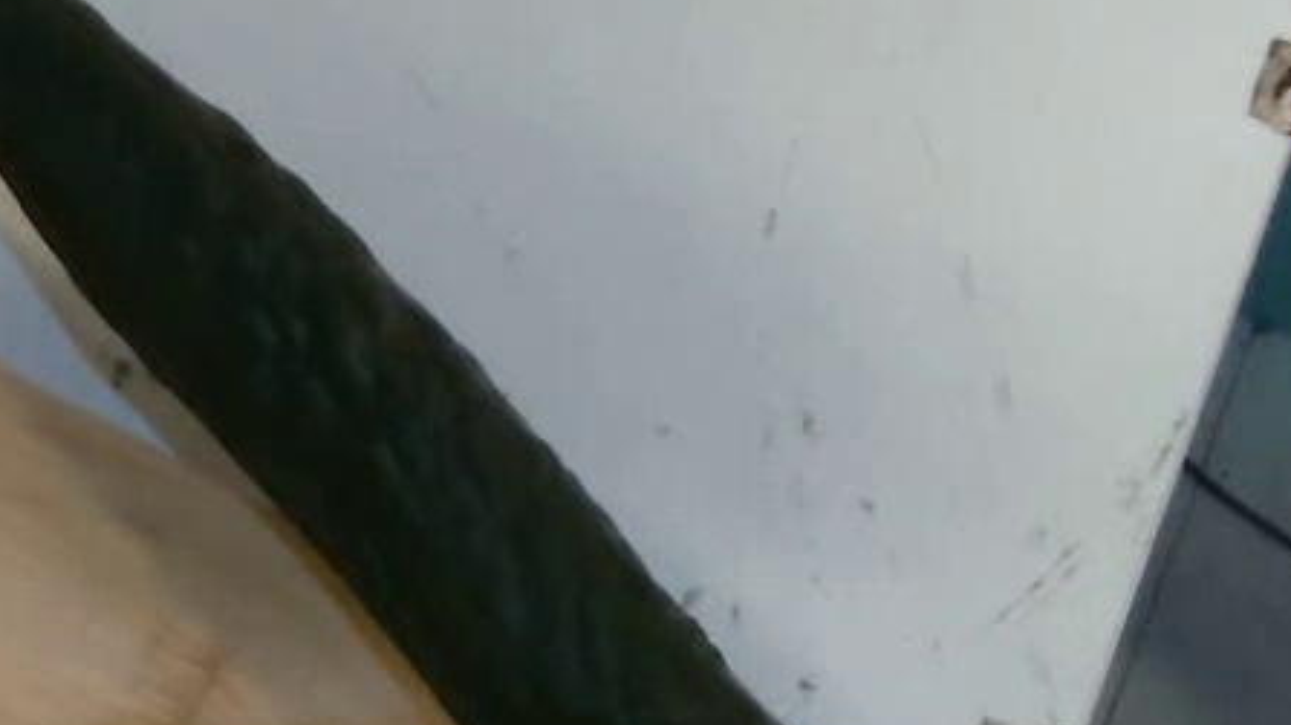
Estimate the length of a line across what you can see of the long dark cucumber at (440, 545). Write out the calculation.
Physical size ≈ 3.3 cm
Edges: (366, 605), (553, 455)
Apparent size = √((553 - 366)² + (605 - 455)²) = 240 px
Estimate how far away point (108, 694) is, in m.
0.255
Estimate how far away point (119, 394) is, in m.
0.286
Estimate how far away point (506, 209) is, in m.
0.293
